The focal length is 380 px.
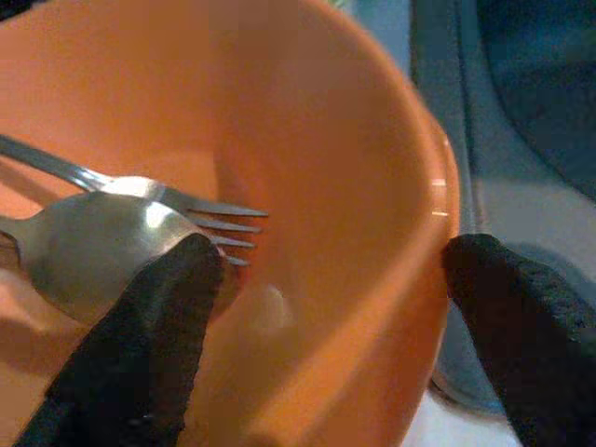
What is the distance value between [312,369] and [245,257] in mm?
74

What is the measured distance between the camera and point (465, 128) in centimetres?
16.4

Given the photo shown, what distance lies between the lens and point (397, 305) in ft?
0.27

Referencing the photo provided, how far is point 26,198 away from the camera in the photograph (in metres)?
0.14

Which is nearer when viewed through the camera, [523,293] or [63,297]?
[523,293]

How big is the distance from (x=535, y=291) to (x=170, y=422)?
2.87 inches

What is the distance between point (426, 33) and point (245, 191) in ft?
0.44

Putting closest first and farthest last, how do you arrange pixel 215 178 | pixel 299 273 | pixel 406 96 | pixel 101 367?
1. pixel 101 367
2. pixel 406 96
3. pixel 299 273
4. pixel 215 178

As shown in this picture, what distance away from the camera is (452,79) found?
180 mm

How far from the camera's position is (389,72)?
103 mm

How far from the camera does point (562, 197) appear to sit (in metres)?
0.14

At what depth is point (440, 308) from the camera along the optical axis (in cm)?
9.5

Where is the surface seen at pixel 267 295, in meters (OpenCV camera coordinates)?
(-0.012, 0.026, 0.138)

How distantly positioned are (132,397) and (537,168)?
0.520ft

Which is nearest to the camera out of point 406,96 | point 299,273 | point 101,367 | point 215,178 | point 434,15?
point 101,367

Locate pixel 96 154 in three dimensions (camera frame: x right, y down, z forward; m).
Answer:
(-0.084, -0.029, 0.155)

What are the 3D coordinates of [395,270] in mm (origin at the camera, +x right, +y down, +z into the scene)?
(23, 11, 90)

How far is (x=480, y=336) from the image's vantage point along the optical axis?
8.3 centimetres

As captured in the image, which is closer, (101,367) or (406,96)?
(101,367)

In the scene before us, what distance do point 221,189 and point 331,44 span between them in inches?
2.89

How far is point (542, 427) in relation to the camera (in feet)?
0.21

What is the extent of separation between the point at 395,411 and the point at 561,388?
0.04m
